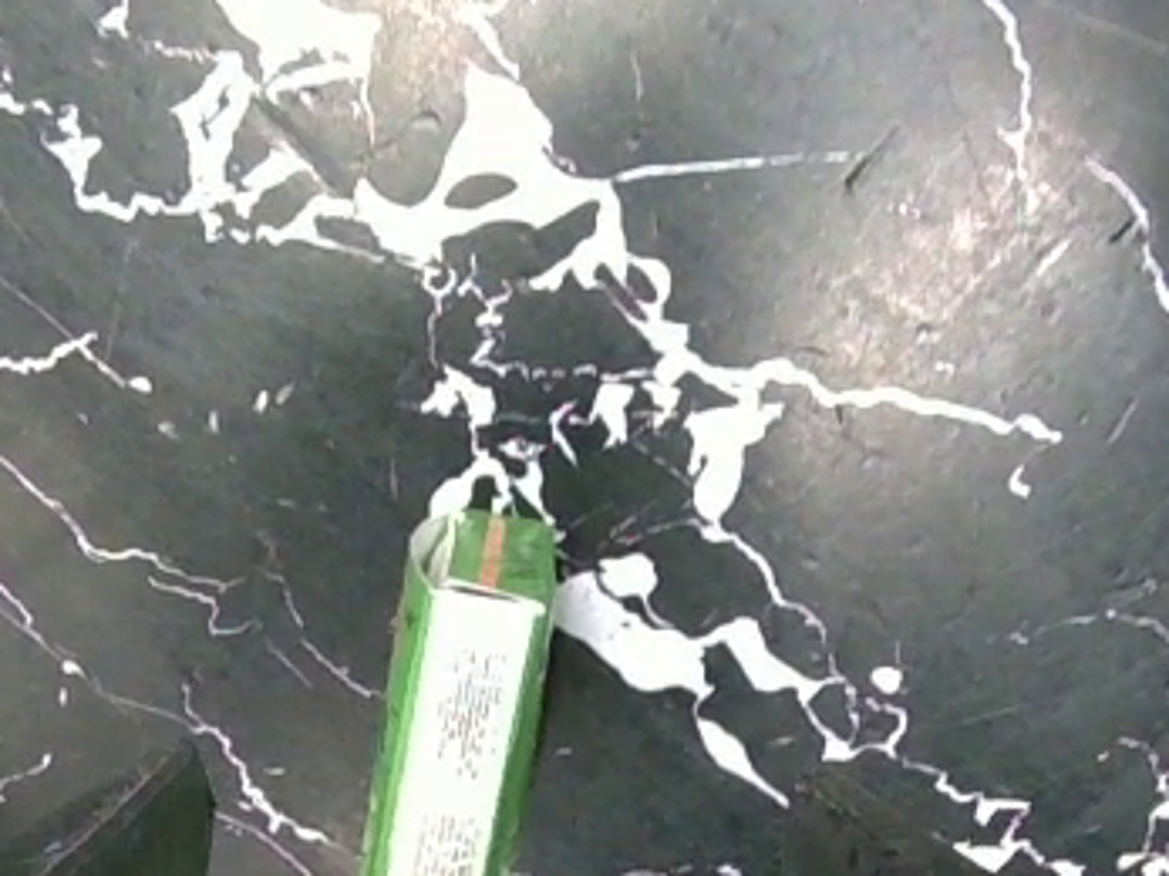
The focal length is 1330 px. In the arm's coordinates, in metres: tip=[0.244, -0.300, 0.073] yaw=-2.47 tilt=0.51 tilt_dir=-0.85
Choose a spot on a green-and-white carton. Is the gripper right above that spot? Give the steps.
Green-and-white carton: at (473, 631)
Where the gripper would land: (495, 709)
Offset right in the image: about -0.002 m
Offset up in the image: about 0.010 m
Image right, in the arm's axes = (cos(yaw), sin(yaw)) = (cos(-2.47), sin(-2.47)) = (-0.783, -0.622)
Image up, in the arm's axes = (-sin(yaw), cos(yaw)) = (0.622, -0.783)
Move = offset right * image right + offset up * image up = -0.002 * (-0.783, -0.622) + 0.010 * (0.622, -0.783) = (0.008, -0.007) m
New position = tip + move = (0.244, -0.300) + (0.008, -0.007) = (0.252, -0.307) m
Distance to move = sqrt(0.008^2 + (-0.007)^2) = 0.011 m
Lined up (within 0.02 m)? 0.011 < 0.02, so yes
